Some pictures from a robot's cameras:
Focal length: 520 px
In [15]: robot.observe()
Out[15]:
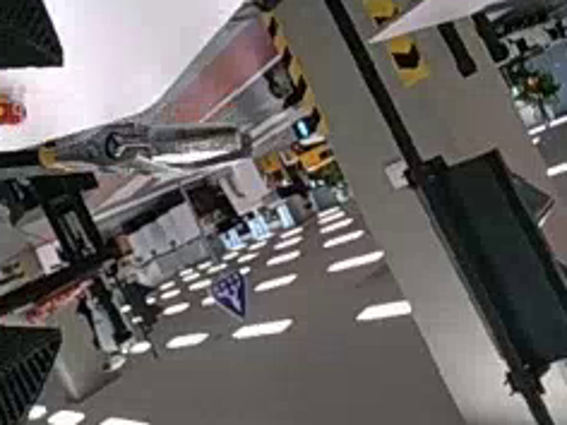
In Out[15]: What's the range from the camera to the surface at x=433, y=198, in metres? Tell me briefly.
Estimated at 1.74 m.
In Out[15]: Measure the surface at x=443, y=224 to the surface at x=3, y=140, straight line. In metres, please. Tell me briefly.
Roughly 1.39 m.
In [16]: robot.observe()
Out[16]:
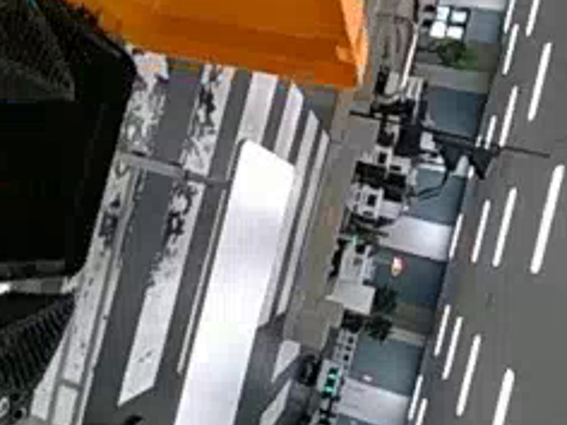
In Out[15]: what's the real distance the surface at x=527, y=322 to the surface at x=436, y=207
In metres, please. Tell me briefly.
Just about 0.50 m.
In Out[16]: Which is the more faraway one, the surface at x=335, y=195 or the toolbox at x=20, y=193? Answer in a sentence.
The surface at x=335, y=195 is further.
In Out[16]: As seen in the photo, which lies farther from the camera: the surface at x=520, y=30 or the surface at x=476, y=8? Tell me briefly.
Farther: the surface at x=476, y=8
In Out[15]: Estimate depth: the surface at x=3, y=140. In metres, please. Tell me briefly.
0.72 m from the camera.
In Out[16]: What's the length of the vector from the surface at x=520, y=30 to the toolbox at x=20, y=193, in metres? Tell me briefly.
Best guess: 13.13 m.
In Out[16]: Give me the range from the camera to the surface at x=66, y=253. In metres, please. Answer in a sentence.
The depth is 0.38 m.
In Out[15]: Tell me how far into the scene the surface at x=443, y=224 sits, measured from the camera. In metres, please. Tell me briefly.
Maybe 1.75 m.
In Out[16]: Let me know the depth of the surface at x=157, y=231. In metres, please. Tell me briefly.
2.55 m or so.
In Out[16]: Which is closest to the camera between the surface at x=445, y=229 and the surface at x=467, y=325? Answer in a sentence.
The surface at x=467, y=325 is in front.
